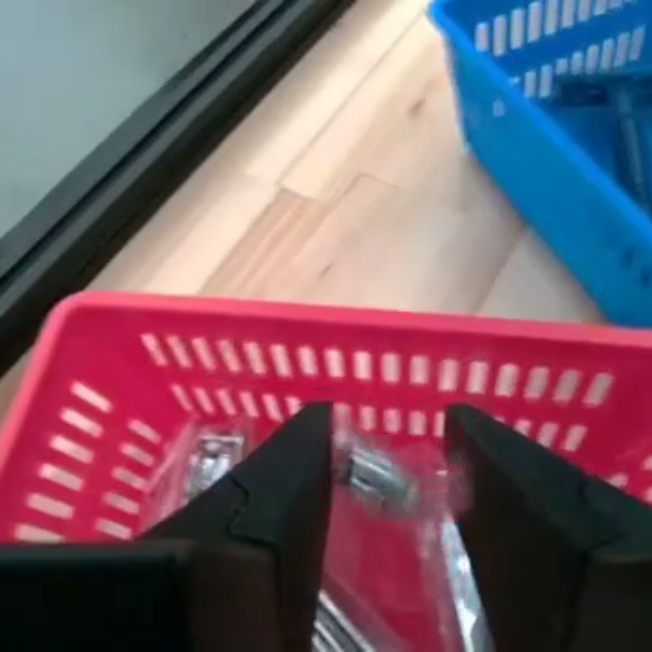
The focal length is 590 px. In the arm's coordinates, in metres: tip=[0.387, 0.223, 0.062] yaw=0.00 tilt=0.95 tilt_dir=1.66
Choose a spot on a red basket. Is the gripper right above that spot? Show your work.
Red basket: pixel (370, 330)
Going straight down, the gripper lands at: (403, 525)
Offset right in the picture ~ -0.004 m
Offset up in the picture ~ 0.029 m
Picture right, in the arm's axes = (cos(yaw), sin(yaw)) = (cos(0.00), sin(0.00)) = (1.000, 0.000)
Picture up, in the arm's axes = (-sin(yaw), cos(yaw)) = (0.000, 1.000)
Move = offset right * picture right + offset up * picture up = -0.004 * (1.000, 0.000) + 0.029 * (0.000, 1.000) = (-0.004, 0.029) m
Goal = tip + move = (0.387, 0.223) + (-0.004, 0.029) = (0.383, 0.252) m
Distance to move = sqrt((-0.004)**2 + 0.029**2) = 0.029 m
Lined up (within 0.02 m)? 0.029 >= 0.02, so no
